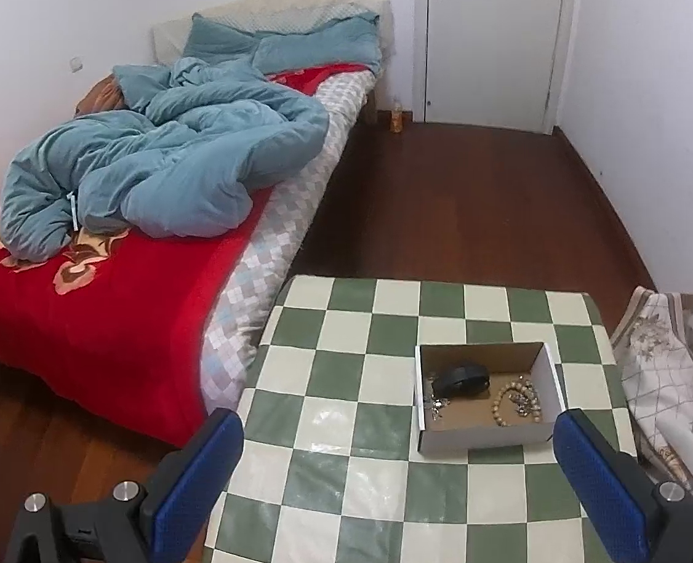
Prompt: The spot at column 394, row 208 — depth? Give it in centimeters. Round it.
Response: Approx. 161 centimeters.

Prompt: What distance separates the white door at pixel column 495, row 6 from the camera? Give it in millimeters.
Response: Approx. 1650 millimeters.

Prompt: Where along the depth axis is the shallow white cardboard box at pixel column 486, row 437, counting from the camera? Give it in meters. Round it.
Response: Approx. 0.41 meters.

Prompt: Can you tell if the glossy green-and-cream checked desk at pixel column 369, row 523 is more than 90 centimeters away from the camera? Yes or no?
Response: No.

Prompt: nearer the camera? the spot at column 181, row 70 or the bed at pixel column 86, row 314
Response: The bed at pixel column 86, row 314.

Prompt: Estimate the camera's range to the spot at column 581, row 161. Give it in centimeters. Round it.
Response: Approx. 174 centimeters.

